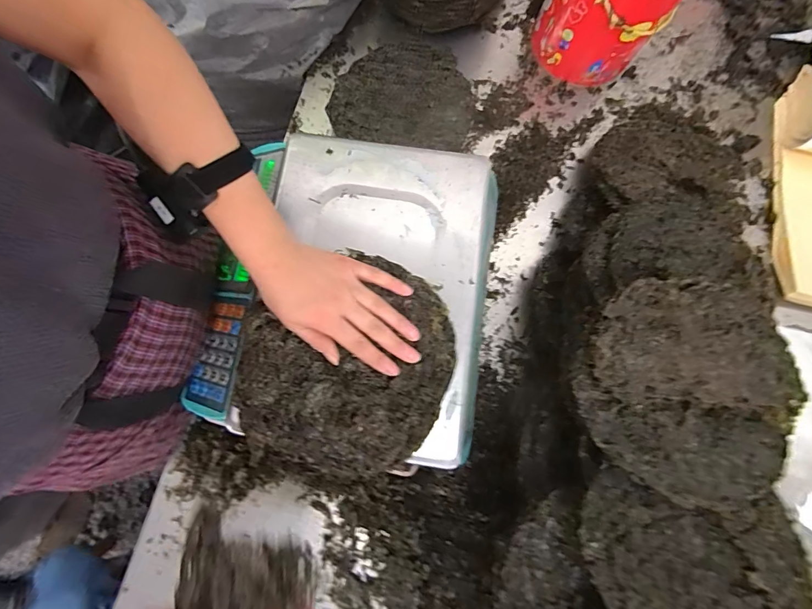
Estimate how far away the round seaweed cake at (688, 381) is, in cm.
40.0
